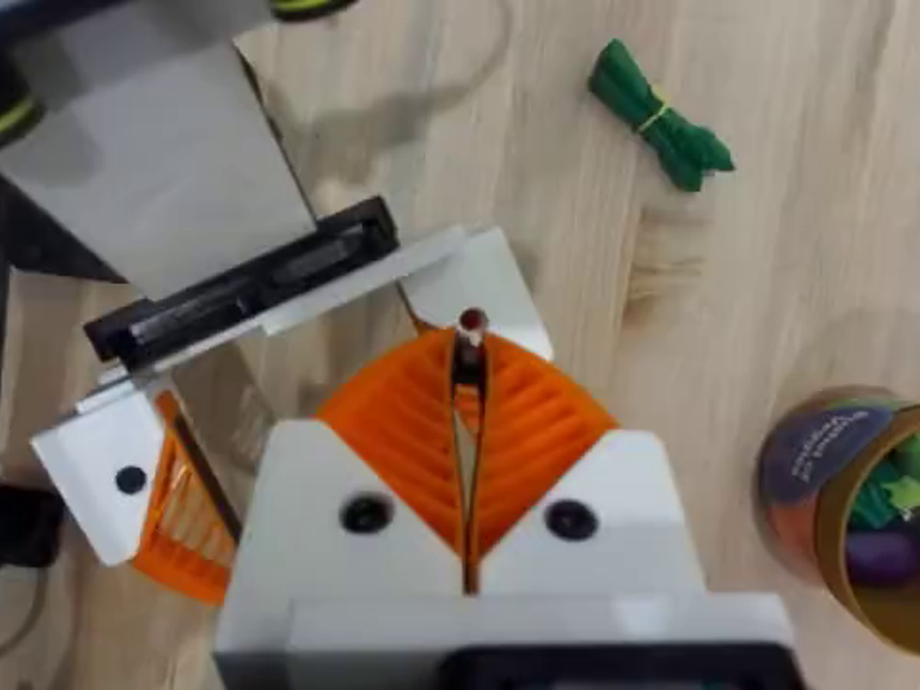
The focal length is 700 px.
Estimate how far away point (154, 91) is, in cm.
14.4
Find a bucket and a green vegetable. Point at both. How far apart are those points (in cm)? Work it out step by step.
Bucket: pixel (919, 518), depth: about 43.8 cm
Green vegetable: pixel (660, 115), depth: about 41.1 cm
Difference across the image: about 29.8 cm
Depth difference = 43.8 - 41.1 = 2.7 cm
Total distance = sqrt(difference across the image^2 + depth difference^2) = sqrt(29.8^2 + 2.7^2) = 29.9 cm
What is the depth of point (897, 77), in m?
0.45
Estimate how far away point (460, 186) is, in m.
0.42
